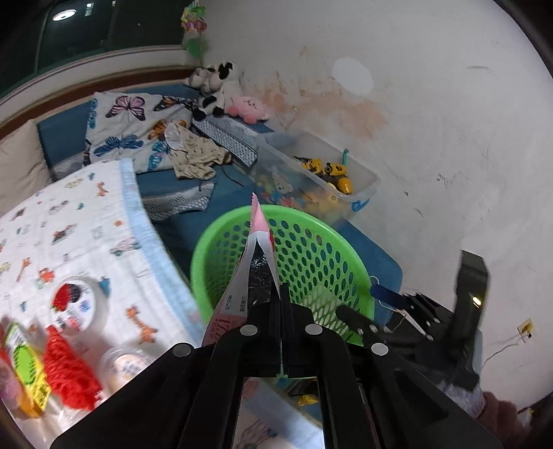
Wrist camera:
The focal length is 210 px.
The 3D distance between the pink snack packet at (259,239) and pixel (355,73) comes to 34.7 inches.
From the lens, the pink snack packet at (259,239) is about 4.6 inches away.
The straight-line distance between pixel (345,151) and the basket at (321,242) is 21.5 inches.
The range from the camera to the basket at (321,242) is 15.2 inches.
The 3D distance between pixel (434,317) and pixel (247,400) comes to 8.4 inches.
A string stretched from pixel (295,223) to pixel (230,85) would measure 39.3 inches.
